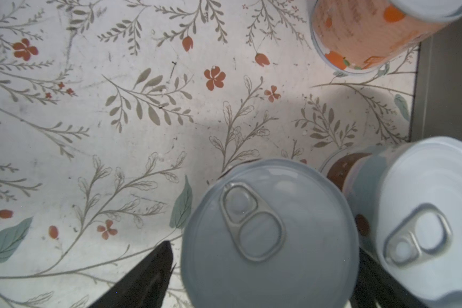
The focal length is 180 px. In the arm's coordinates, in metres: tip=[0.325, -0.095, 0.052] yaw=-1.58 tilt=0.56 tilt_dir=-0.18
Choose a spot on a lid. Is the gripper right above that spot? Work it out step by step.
Lid: pixel (269, 249)
Where the gripper would land: (254, 252)
Error right in the image ≈ 0.004 m
Error up in the image ≈ 0.009 m
Image right, in the arm's axes = (cos(yaw), sin(yaw)) = (cos(-1.58), sin(-1.58)) = (-0.009, -1.000)
Image up, in the arm's axes = (-sin(yaw), cos(yaw)) = (1.000, -0.009)
Move = error right × image right + error up × image up = 0.004 × (-0.009, -1.000) + 0.009 × (1.000, -0.009) = (0.009, -0.004) m
Target = tip + move = (0.325, -0.095) + (0.009, -0.004) = (0.334, -0.099) m
Distance to move = √(0.009² + (-0.004)²) = 0.010 m
Lined up (within 0.02 m)? 0.010 < 0.02, so yes
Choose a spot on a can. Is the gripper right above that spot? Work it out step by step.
Can: pixel (367, 23)
Where the gripper would land: (254, 252)
Error right in the image ≈ 0.065 m
Error up in the image ≈ 0.118 m
Image right, in the arm's axes = (cos(yaw), sin(yaw)) = (cos(-1.58), sin(-1.58)) = (-0.009, -1.000)
Image up, in the arm's axes = (-sin(yaw), cos(yaw)) = (1.000, -0.009)
Move = error right × image right + error up × image up = 0.065 × (-0.009, -1.000) + 0.118 × (1.000, -0.009) = (0.117, -0.066) m
Target = tip + move = (0.325, -0.095) + (0.117, -0.066) = (0.442, -0.161) m
Distance to move = √(0.117² + (-0.066)²) = 0.134 m
Lined up (within 0.02 m)? 0.134 ≥ 0.02, so no
